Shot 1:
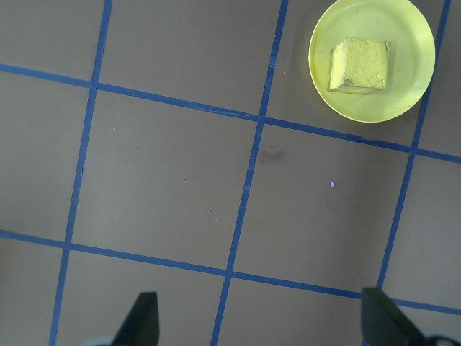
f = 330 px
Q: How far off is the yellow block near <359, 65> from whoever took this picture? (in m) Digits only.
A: 0.426
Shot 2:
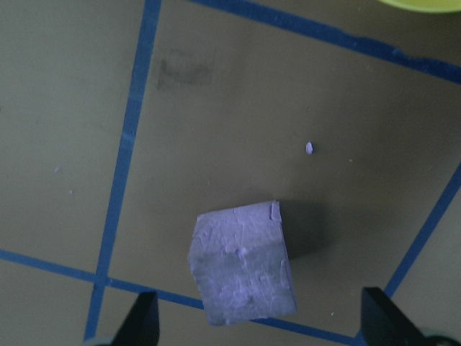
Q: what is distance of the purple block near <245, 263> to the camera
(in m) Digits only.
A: 0.221
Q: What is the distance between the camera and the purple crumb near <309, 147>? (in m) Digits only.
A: 0.244
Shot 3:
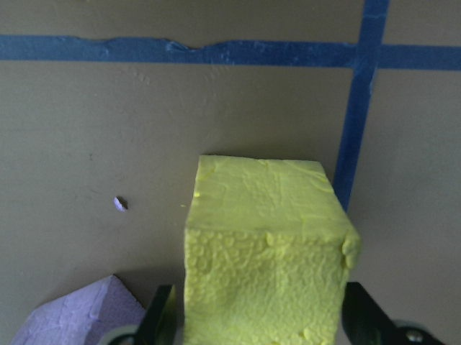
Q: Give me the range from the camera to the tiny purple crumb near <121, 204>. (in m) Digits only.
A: 0.175
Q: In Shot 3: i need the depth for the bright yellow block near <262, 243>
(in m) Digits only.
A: 0.109
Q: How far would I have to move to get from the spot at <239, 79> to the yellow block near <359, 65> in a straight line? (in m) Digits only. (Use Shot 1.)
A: 0.163
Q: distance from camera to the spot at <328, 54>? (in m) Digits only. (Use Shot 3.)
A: 0.145
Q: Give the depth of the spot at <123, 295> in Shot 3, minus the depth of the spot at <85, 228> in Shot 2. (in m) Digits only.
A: -0.083
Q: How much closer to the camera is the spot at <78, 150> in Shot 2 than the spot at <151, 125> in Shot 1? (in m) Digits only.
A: 0.232
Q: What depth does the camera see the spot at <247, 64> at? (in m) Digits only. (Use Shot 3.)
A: 0.146
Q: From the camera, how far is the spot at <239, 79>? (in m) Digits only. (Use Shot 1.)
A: 0.483
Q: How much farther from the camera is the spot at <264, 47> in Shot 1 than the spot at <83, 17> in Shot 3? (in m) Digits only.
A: 0.343
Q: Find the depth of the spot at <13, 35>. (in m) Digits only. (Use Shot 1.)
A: 0.461
